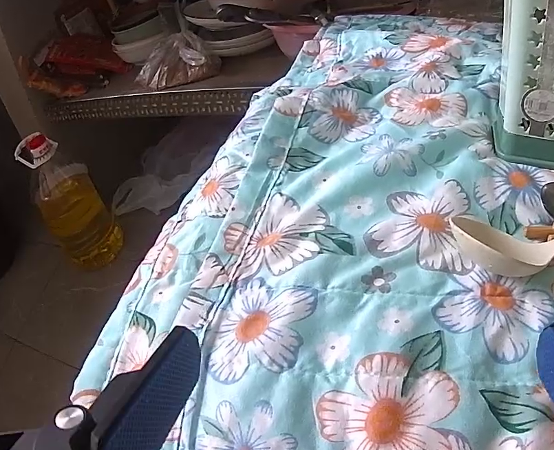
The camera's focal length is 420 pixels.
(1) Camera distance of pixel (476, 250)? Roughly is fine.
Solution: 193 millimetres.
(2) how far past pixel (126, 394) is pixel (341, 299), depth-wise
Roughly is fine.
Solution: 138 millimetres.
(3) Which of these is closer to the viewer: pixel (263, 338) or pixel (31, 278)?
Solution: Pixel (263, 338).
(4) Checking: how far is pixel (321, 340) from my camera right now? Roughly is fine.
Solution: 208 millimetres.
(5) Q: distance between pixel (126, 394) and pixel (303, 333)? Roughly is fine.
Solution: 139 millimetres.
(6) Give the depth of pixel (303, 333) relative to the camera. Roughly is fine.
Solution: 213 millimetres.
